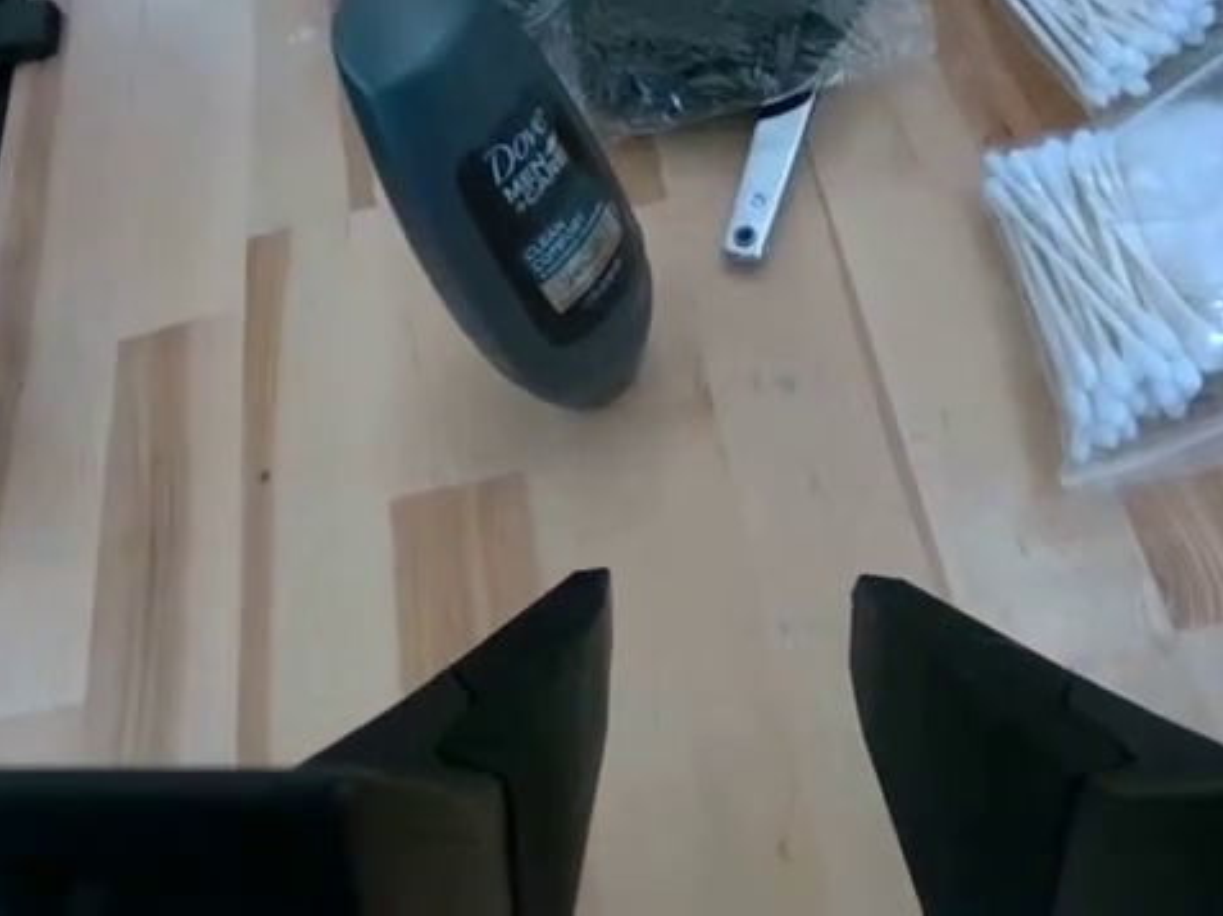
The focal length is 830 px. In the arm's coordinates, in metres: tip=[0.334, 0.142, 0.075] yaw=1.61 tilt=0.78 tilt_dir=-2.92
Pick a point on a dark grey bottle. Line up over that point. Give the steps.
Dark grey bottle: pixel (493, 170)
Where the gripper would land: (770, 688)
Offset right in the picture ≈ -0.040 m
Offset up in the picture ≈ 0.078 m
Picture right, in the arm's axes = (cos(yaw), sin(yaw)) = (cos(1.61), sin(1.61)) = (-0.039, 0.999)
Picture up, in the arm's axes = (-sin(yaw), cos(yaw)) = (-0.999, -0.039)
Move = offset right * picture right + offset up * picture up = -0.040 * (-0.039, 0.999) + 0.078 * (-0.999, -0.039) = (-0.076, -0.043) m
Target = tip + move = (0.334, 0.142) + (-0.076, -0.043) = (0.258, 0.099) m
Length of the move = sqrt((-0.076)^2 + (-0.043)^2) = 0.087 m
Lined up already (within 0.02 m)? 0.087 >= 0.02, so no
